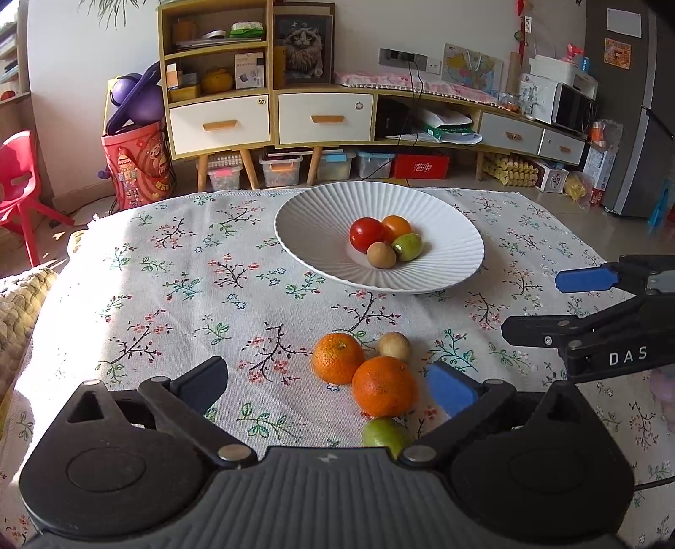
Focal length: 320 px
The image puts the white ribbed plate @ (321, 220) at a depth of three hundred forty millimetres.
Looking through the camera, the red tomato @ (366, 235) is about three hundred five millimetres away.
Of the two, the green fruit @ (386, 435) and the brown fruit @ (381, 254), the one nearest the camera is the green fruit.
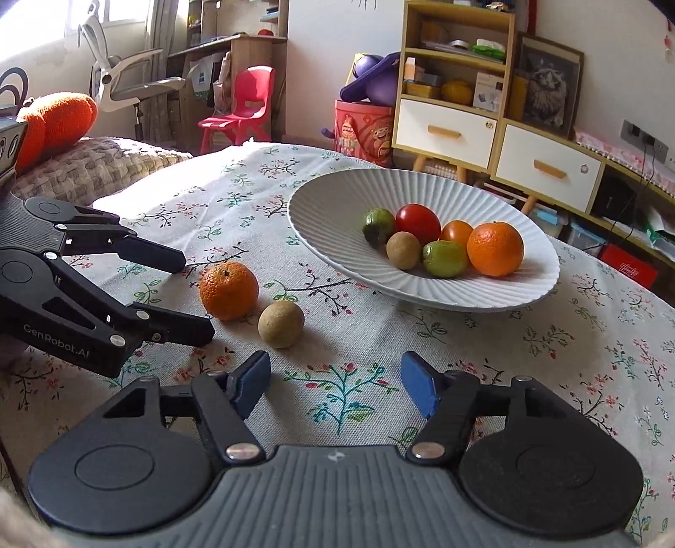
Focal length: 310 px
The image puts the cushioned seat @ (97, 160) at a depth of three hundred thirty-four millimetres.
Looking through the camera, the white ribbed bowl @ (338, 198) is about two hundred sixty-two millimetres away.
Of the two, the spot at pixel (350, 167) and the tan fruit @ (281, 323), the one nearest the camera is the tan fruit @ (281, 323).
